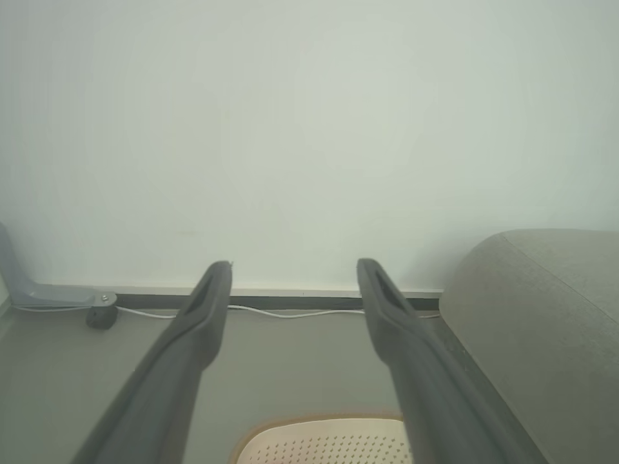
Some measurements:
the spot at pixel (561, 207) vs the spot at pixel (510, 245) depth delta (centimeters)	21
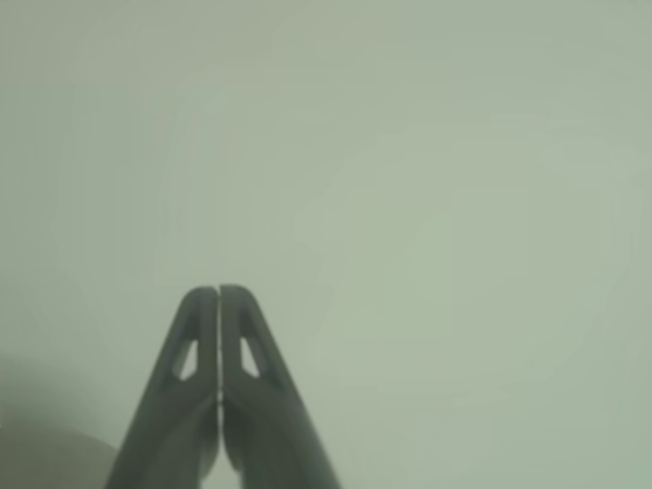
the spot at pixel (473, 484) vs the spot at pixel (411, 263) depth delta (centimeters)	23
